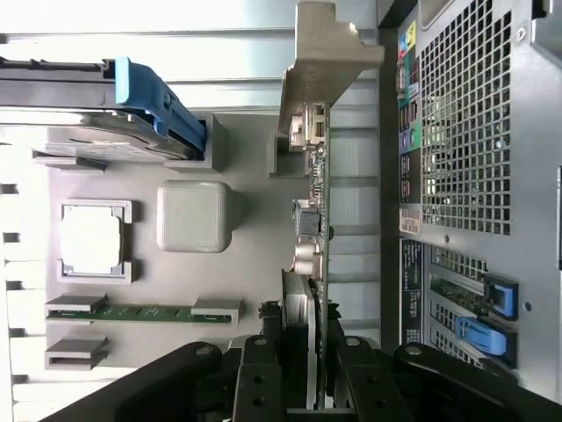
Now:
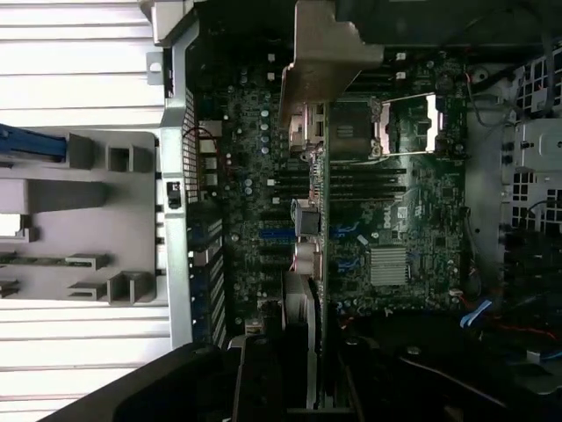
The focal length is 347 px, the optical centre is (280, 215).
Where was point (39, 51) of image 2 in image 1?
[152, 1]
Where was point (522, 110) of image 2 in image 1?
out of view
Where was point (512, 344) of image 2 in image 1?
out of view
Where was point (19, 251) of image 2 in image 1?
[112, 295]
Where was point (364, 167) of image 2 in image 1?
out of view
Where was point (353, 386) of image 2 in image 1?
on the gripper
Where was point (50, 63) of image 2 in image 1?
[166, 18]
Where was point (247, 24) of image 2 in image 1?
out of view
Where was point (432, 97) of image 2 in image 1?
out of view
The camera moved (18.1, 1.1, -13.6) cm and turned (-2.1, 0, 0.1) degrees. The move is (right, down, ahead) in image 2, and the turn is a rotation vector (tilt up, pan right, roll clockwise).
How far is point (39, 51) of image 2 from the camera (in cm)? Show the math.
In image 1: (152, 1)
Lens distortion: small
With the camera's turn undone = (152, 1) rotated by (2.1, 0, -0.1) degrees = (149, -17)
Parallax in x = 149 - 39 = 110 px
Pixels from centre = 149 - 280 = -131 px
Depth = (focal length · move right - pixels from centre · move ahead) / parallax = (347 · 18.1 - (-131) · (-13.6)) / 110 = (6280.7 - 1781.6) / 110 = 4499.1 / 110 = 40.9 cm
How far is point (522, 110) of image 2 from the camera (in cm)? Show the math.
In image 1: out of view, so can't triangulate
Depth ≈ 39.2 cm
